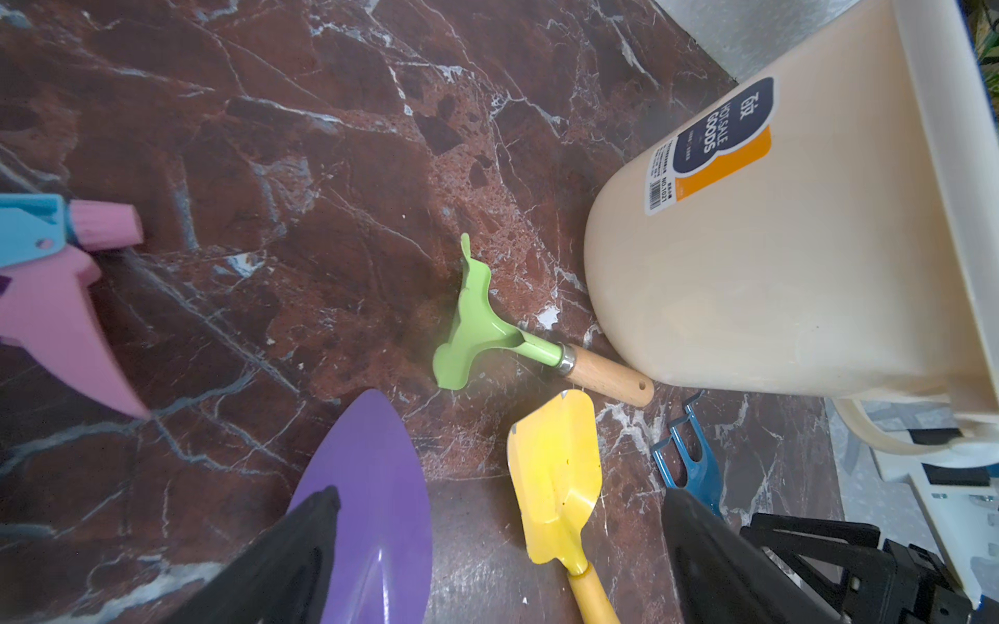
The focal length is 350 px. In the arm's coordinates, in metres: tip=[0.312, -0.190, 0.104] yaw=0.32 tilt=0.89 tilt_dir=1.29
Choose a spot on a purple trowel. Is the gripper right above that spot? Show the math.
Purple trowel: at (366, 460)
Where the gripper would land: (395, 463)
Gap right in the picture ≈ -0.015 m
Gap up in the picture ≈ 0.003 m
Picture right, in the arm's axes = (cos(yaw), sin(yaw)) = (cos(0.32), sin(0.32)) = (0.949, 0.315)
Picture up, in the arm's axes = (-sin(yaw), cos(yaw)) = (-0.315, 0.949)
Move = gap right × picture right + gap up × picture up = -0.015 × (0.949, 0.315) + 0.003 × (-0.315, 0.949) = (-0.015, -0.002) m
Target = tip + move = (0.312, -0.190) + (-0.015, -0.002) = (0.297, -0.192) m
Distance to move = √((-0.015)² + (-0.002)²) = 0.015 m
Lined up (within 0.02 m)? 0.015 < 0.02, so yes
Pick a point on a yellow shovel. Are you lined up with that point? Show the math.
Yellow shovel: at (553, 451)
Where the gripper would land: (395, 463)
Gap right in the picture ≈ 0.097 m
Gap up in the picture ≈ -0.003 m
Picture right, in the arm's axes = (cos(yaw), sin(yaw)) = (cos(0.32), sin(0.32)) = (0.949, 0.315)
Picture up, in the arm's axes = (-sin(yaw), cos(yaw)) = (-0.315, 0.949)
Move = gap right × picture right + gap up × picture up = 0.097 × (0.949, 0.315) + (-0.003) × (-0.315, 0.949) = (0.093, 0.028) m
Target = tip + move = (0.312, -0.190) + (0.093, 0.028) = (0.405, -0.162) m
Distance to move = √(0.093² + 0.028²) = 0.097 m
Lined up (within 0.02 m)? 0.097 ≥ 0.02, so no
